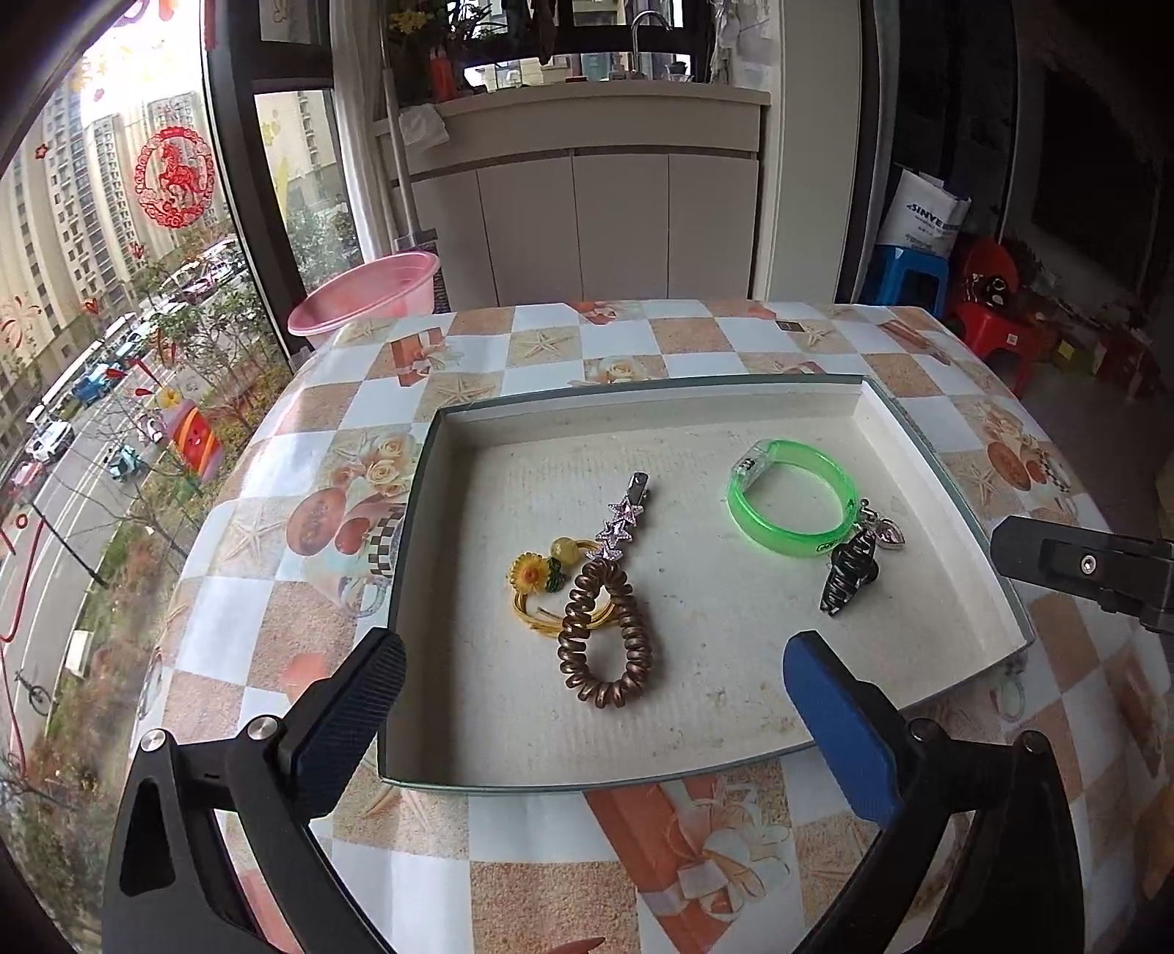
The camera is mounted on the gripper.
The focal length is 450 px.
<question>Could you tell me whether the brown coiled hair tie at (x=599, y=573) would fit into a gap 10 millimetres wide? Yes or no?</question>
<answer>no</answer>
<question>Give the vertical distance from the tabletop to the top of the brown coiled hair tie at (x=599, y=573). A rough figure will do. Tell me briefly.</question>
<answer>It reaches 21 millimetres.</answer>
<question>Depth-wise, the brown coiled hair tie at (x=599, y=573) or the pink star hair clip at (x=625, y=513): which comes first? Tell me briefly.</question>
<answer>Pretty sure it's the brown coiled hair tie.</answer>
